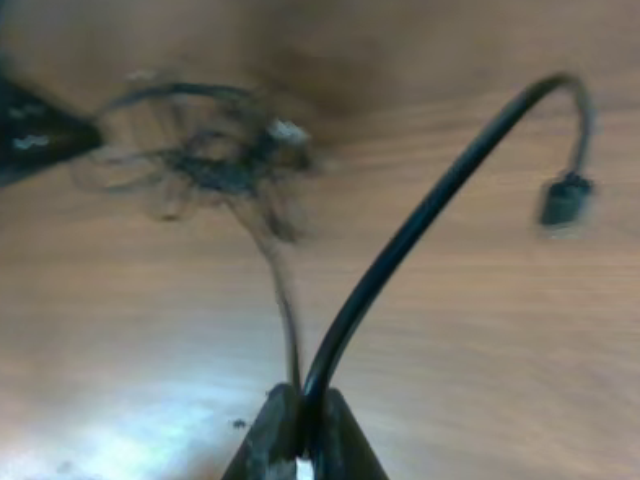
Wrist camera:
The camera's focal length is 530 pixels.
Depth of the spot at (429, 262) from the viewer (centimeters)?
33.6
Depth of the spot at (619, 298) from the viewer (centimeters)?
27.6
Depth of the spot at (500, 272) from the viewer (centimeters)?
31.0
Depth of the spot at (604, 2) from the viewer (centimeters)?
27.6
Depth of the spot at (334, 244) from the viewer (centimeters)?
37.6
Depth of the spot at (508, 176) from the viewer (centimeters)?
30.7
